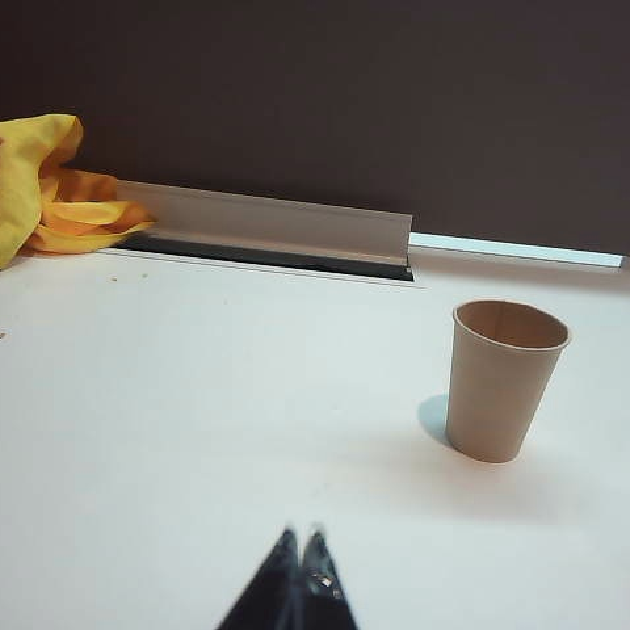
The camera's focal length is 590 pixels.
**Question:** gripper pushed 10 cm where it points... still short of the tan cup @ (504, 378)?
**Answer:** yes

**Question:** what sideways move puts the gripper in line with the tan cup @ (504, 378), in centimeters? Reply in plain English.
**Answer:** The lateral move that lines the hand up with the tan cup @ (504, 378) is 9.6 cm right.

